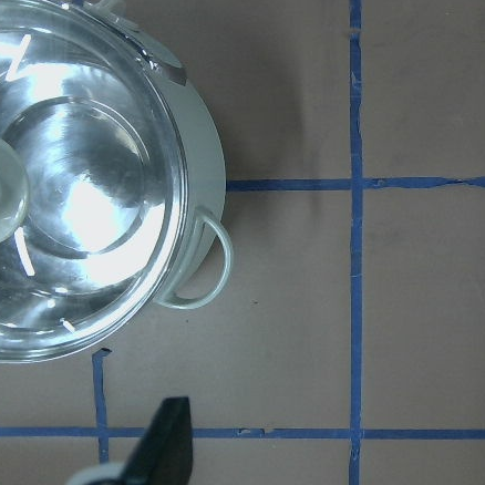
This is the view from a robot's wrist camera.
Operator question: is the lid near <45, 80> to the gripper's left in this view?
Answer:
yep
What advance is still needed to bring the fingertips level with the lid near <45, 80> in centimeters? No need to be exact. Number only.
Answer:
24
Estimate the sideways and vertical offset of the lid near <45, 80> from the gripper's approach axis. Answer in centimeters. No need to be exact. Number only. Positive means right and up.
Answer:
[-21, 14]
